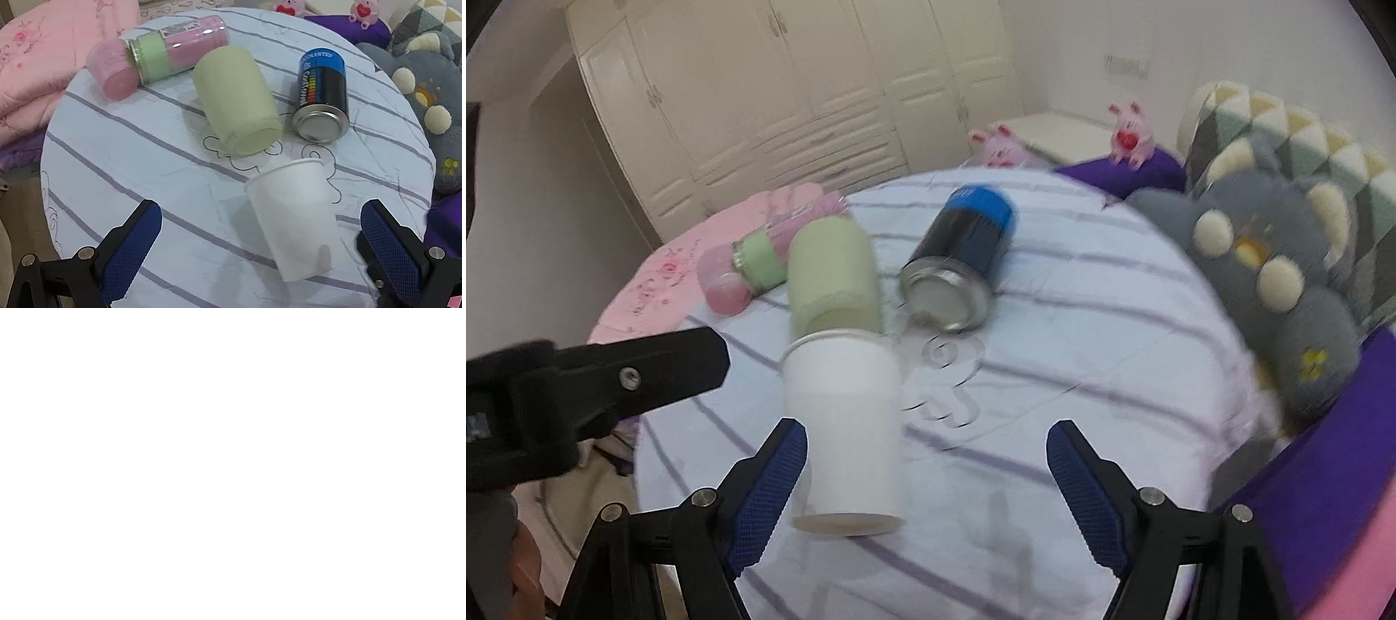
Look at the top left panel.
Measure the straight-line distance from the white paper cup @ [294, 219] to the pink-green bottle @ [158, 53]. Use centimeters. -> Roughly 24.2 centimeters in a straight line.
Measure the straight-line distance from the round table @ [139, 171] to the blue-black can @ [322, 95]. Use centimeters. -> Roughly 20.4 centimeters in a straight line.
Measure the straight-line distance from the grey plush cushion @ [437, 105] to the pale green cup @ [236, 101]. Use centimeters. -> Roughly 69.5 centimeters in a straight line.
teleop here, will the pale green cup @ [236, 101] fit between the pads at 10 centimeters open? -> Yes
What's the overall length of the pale green cup @ [236, 101] in centimeters? -> My estimate is 11.8 centimeters.
For the pink-green bottle @ [158, 53] and the white paper cup @ [294, 219], which is farther from the camera? -> Probably the pink-green bottle.
Given the pale green cup @ [236, 101] and the grey plush cushion @ [437, 105], return the one closer to the camera. -> It's the pale green cup.
